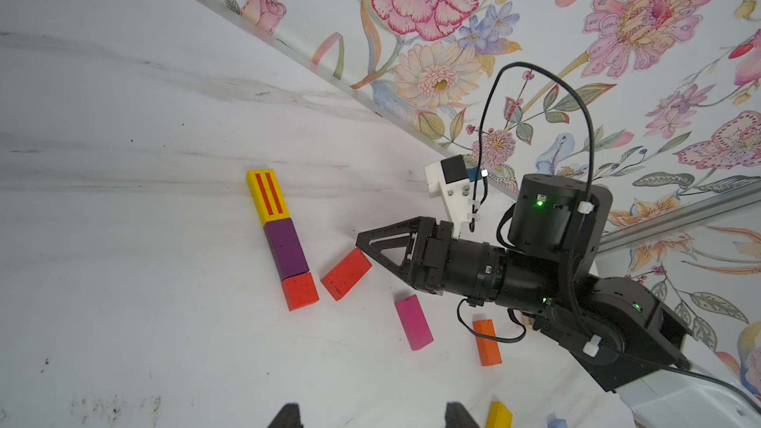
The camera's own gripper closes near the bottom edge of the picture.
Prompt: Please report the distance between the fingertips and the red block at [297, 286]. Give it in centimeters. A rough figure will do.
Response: 22cm

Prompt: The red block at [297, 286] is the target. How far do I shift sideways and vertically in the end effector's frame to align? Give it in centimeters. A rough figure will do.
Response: left: 8cm, down: 7cm

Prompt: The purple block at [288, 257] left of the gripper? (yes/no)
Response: yes

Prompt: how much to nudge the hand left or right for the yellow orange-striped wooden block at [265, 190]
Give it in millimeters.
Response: left: 117mm

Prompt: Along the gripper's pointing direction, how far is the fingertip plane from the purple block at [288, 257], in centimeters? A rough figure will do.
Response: 21cm

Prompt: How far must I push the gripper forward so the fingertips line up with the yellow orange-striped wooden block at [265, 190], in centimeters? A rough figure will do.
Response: 25cm

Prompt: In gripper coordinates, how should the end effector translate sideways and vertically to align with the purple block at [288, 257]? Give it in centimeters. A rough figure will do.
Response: left: 9cm, down: 5cm

